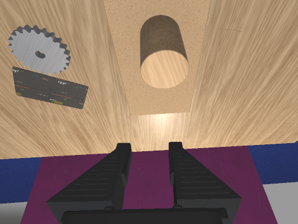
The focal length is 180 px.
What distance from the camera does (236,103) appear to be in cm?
29.5

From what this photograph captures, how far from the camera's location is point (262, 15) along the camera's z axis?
180 millimetres

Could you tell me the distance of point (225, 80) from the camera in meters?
0.253

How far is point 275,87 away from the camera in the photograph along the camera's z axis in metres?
0.268

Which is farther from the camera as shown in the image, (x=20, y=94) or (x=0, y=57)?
(x=20, y=94)

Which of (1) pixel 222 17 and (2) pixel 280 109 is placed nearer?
(1) pixel 222 17

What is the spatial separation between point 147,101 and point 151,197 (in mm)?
434

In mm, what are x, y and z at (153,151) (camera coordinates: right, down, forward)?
(19, 144, 665)

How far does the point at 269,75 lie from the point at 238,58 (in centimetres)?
6.4

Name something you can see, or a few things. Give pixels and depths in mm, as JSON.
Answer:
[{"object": "gear", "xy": [36, 42], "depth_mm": 193}, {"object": "cylinder", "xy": [163, 53], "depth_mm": 124}, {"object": "card", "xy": [48, 88], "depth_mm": 256}, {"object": "box", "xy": [128, 50], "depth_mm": 179}]

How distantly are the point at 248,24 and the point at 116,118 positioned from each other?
0.231 metres

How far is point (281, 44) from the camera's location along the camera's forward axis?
0.208m

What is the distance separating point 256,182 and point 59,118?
61.9 cm

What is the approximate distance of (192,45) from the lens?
17.6cm

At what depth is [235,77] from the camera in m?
0.248

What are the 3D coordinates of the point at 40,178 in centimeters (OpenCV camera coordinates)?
(-35.1, 21.6, 62.1)

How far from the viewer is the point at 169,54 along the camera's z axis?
125 millimetres

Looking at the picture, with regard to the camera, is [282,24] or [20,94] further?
[20,94]
